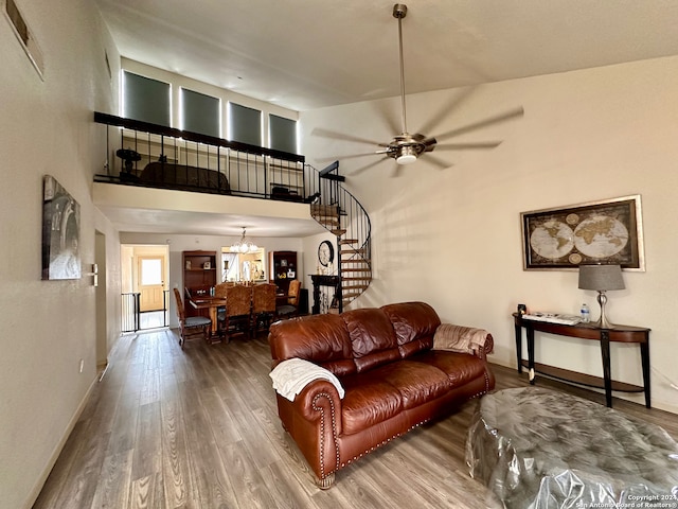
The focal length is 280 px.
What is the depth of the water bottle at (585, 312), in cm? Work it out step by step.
Edge pixels: (584, 302), (586, 322)
True size ≈ 22.2 cm
Size in pixels = √((586 - 584)² + (322 - 302)²) = 20 px
Depth = focal length × true size / size in pixels = 280 × 22.2 / 20 = 310.8 cm
